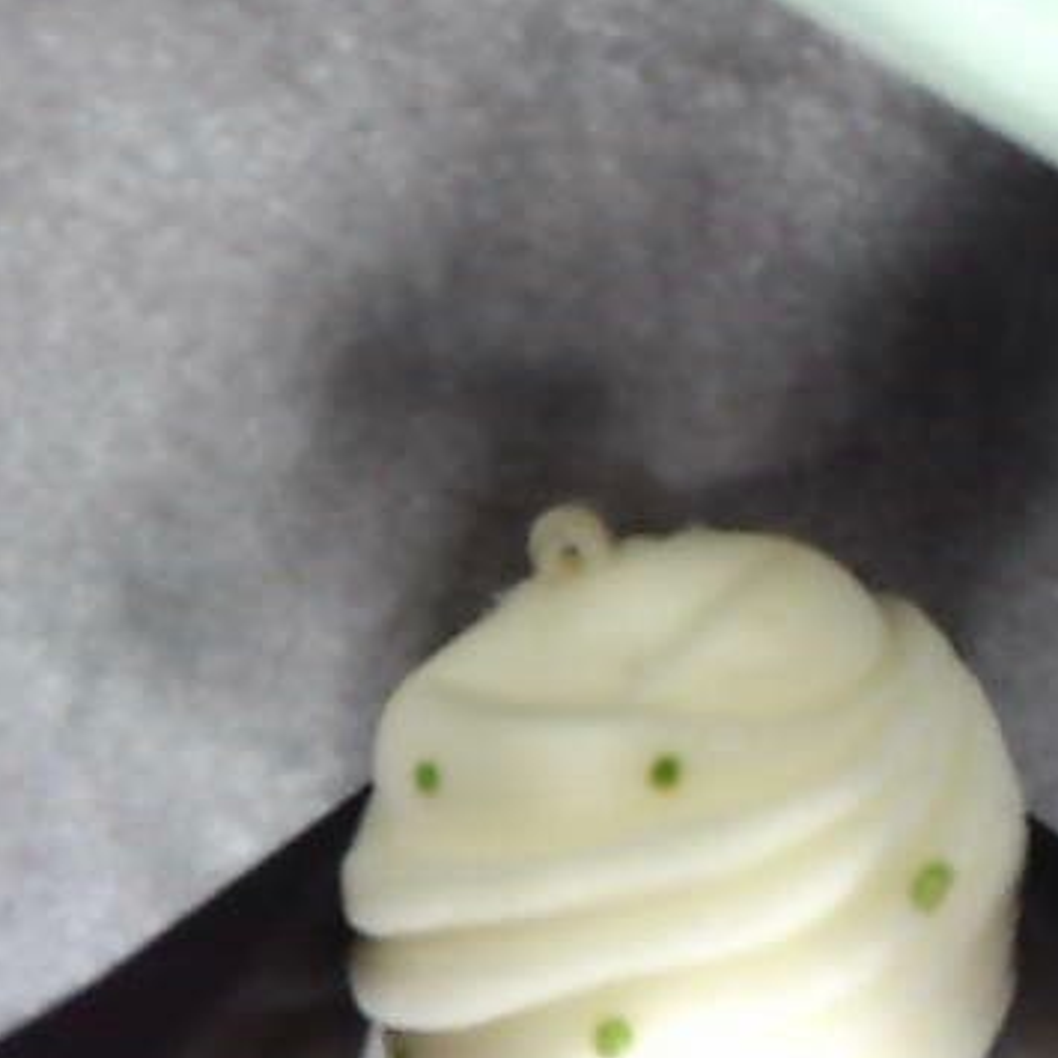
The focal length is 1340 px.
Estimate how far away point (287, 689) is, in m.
0.121
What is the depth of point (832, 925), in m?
0.092
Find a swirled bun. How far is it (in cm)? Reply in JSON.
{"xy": [689, 874], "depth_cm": 9.1}
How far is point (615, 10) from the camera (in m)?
0.098
